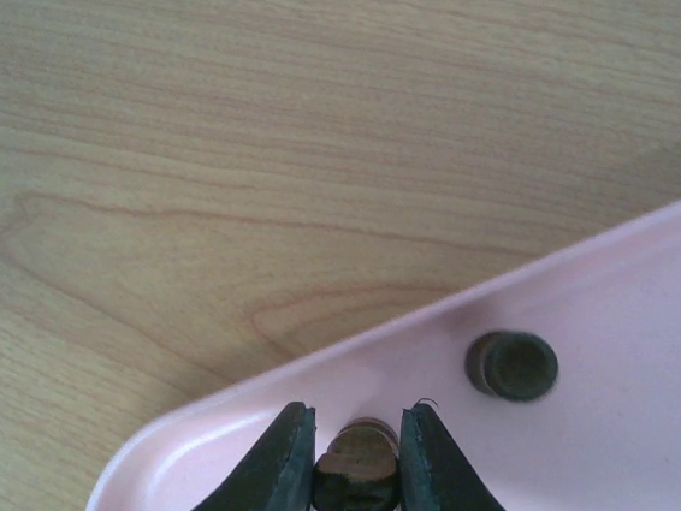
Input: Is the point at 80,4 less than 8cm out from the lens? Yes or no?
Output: No
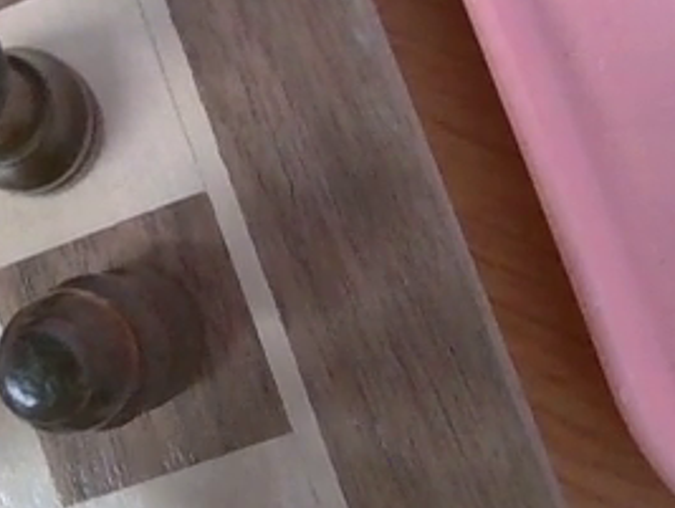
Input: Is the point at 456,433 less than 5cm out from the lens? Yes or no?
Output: No
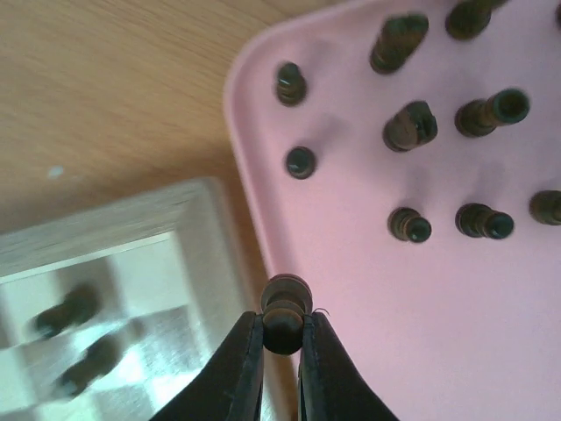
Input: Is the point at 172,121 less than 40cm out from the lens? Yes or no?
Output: Yes
